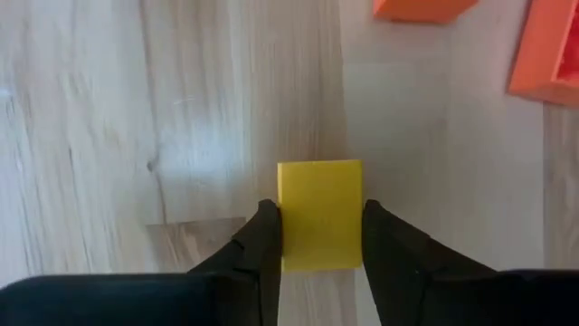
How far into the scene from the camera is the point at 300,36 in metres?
0.116

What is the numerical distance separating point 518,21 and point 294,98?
0.327ft

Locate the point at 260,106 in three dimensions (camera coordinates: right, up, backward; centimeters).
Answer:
(-1.2, 2.4, -11.7)

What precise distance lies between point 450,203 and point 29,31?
0.591 ft

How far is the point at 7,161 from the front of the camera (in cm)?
11.1

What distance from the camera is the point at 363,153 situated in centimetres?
12.1

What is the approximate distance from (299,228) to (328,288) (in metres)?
0.042

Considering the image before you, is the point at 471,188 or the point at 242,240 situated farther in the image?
the point at 471,188

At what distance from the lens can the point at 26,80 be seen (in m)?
0.110

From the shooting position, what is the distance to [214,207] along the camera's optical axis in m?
0.119

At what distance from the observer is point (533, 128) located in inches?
4.95

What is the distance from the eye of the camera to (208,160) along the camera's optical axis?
117 mm

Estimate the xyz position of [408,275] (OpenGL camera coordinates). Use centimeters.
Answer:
(2.7, -2.5, -6.7)

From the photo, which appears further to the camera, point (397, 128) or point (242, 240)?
point (397, 128)

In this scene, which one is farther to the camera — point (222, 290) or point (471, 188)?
point (471, 188)

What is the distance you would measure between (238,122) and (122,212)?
2.31 inches

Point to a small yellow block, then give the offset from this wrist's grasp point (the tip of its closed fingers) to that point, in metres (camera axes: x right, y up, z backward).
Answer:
[318, 214], offset (-0.001, 0.002, 0.009)

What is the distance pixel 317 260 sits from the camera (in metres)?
0.100
